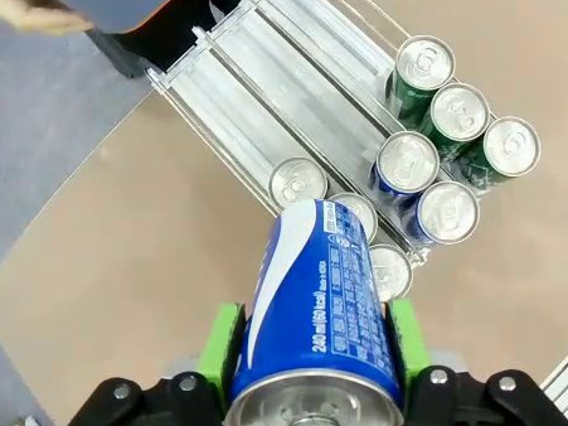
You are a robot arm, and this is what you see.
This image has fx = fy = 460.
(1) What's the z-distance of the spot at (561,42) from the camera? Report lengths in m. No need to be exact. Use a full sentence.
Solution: The spot at (561,42) is at a depth of 0.47 m.
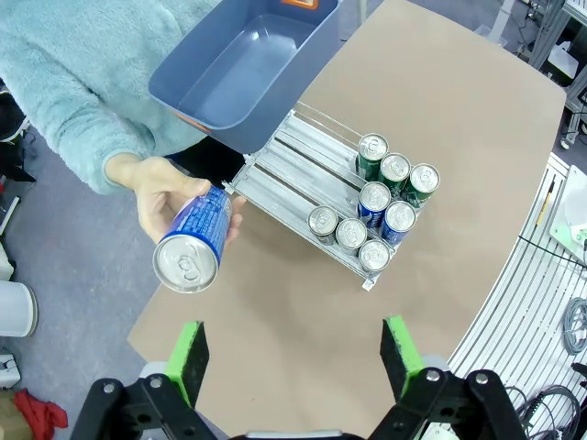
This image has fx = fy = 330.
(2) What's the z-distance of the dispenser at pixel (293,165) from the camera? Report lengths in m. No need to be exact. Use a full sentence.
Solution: The dispenser at pixel (293,165) is at a depth of 0.71 m.
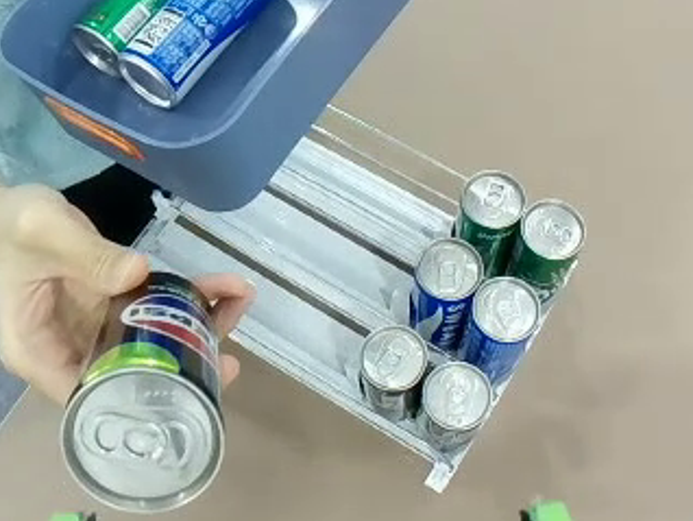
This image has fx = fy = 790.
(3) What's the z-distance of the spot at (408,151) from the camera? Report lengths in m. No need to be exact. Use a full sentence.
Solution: The spot at (408,151) is at a depth of 0.79 m.
